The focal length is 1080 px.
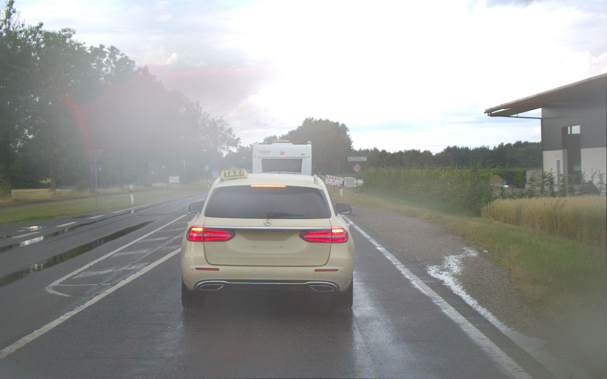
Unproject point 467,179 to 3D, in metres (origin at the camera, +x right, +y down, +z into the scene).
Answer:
(7.50, -0.28, 48.83)

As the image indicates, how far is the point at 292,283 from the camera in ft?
34.6

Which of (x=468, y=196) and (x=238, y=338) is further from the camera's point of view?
(x=468, y=196)

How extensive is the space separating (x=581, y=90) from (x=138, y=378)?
69263 millimetres

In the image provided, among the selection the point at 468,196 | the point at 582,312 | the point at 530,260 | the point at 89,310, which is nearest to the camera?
the point at 582,312

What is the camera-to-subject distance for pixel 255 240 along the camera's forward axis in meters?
10.7

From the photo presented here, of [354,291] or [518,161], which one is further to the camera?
[518,161]

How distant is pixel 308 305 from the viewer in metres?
10.6

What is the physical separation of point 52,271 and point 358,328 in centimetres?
740

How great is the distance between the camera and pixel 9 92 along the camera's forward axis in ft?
184

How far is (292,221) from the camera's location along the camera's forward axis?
1065 centimetres

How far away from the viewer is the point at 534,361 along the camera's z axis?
868 cm

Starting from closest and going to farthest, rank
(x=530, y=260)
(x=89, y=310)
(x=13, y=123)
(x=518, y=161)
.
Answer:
(x=89, y=310) < (x=530, y=260) < (x=518, y=161) < (x=13, y=123)

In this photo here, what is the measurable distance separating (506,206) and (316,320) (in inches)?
1072

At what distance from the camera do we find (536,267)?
15.7 metres

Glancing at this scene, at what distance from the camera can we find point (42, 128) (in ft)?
225

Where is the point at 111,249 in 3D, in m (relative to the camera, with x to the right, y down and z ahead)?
(-3.70, 1.23, 21.05)

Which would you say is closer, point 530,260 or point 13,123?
point 530,260

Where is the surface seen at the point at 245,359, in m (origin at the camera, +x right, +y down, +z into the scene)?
(-0.44, 1.37, 8.56)

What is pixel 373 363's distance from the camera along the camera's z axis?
856cm

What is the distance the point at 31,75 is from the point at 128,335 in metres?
50.3

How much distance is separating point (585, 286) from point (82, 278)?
694cm

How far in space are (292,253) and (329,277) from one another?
43cm
